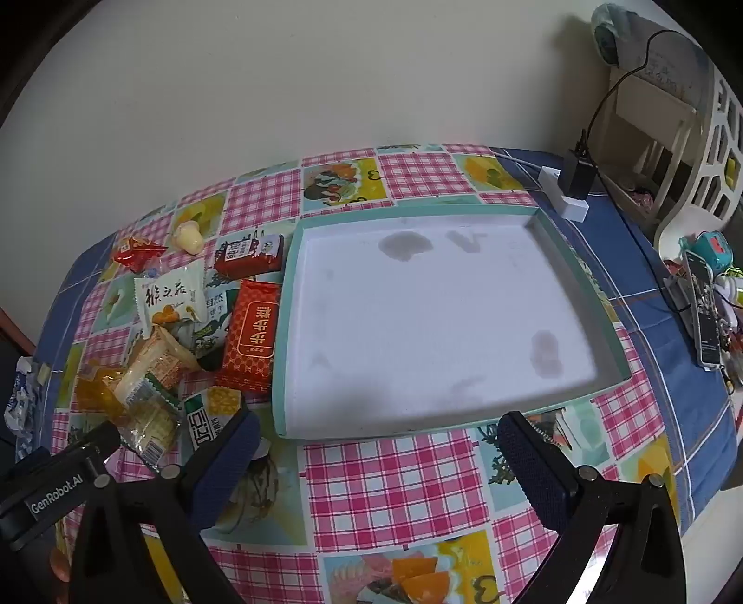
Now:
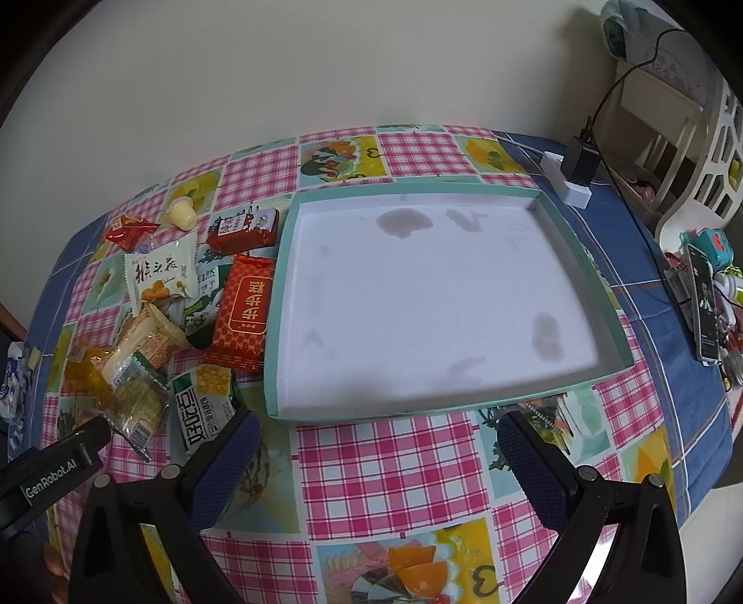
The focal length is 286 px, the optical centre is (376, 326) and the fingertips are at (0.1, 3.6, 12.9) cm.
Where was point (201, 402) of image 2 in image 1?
[212, 422]
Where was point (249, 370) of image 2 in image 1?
[258, 391]
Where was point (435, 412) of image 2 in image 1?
[437, 430]
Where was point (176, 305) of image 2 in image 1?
[186, 328]
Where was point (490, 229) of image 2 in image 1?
[489, 249]
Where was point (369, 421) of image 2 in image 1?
[373, 439]
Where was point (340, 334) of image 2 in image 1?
[344, 357]
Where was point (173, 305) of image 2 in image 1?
[183, 328]
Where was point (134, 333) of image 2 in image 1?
[146, 355]
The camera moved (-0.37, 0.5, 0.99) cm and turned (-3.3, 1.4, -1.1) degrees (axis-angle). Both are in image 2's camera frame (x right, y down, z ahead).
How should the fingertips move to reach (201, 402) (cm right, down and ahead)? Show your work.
Match in image 1: (212, 422)
Lens distortion: too large to triangulate
Estimated depth ≈ 17.1 cm
Right of the camera ≈ -12.4 cm
Down from the camera ≈ 5.4 cm
Offset = (right, down, depth) - fingertips = (-12.4, 5.4, 17.1) - (0.1, 3.6, 12.9) = (-12.5, 1.8, 4.2) cm
Would closing now pinch that exact spot? no
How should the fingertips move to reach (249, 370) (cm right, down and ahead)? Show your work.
Match in image 1: (258, 391)
Lens distortion: small
With the camera's turn undone = (258, 391) rotated by (3.3, -1.4, 1.1) degrees = (250, 372)
Parallax in y = 372 - 370 = 2 px, too small to triangulate
Estimated depth ≈ 19.9 cm
Right of the camera ≈ -9.6 cm
Down from the camera ≈ 3.3 cm
Offset = (right, down, depth) - fingertips = (-9.6, 3.3, 19.9) - (0.1, 3.6, 12.9) = (-9.7, -0.3, 7.0) cm
Would closing now pinch that exact spot? no
